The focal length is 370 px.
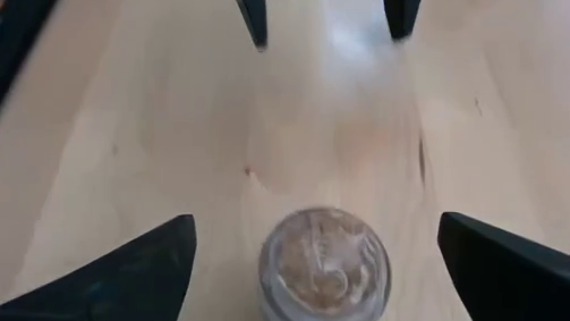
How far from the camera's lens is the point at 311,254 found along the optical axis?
0.11 m

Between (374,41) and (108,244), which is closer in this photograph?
(108,244)

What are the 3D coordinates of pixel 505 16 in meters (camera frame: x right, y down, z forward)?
(0.144, -0.093, 0.242)

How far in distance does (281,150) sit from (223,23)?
0.10 metres

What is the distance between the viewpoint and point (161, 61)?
0.22 m

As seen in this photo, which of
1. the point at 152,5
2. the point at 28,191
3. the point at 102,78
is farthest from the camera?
the point at 152,5

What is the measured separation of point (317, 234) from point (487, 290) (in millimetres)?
45

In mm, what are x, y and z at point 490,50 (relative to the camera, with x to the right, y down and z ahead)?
(124, -67, 226)

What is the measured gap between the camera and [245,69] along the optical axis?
21.5 centimetres

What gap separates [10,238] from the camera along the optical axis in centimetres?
16.0

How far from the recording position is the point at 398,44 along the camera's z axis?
0.23 m

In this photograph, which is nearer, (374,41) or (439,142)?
(439,142)

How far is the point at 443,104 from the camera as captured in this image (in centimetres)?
20.3

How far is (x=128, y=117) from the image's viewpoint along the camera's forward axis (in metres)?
0.20

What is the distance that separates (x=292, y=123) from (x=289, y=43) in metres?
0.06

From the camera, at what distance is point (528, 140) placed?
191 millimetres

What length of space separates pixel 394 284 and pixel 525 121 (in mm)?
118
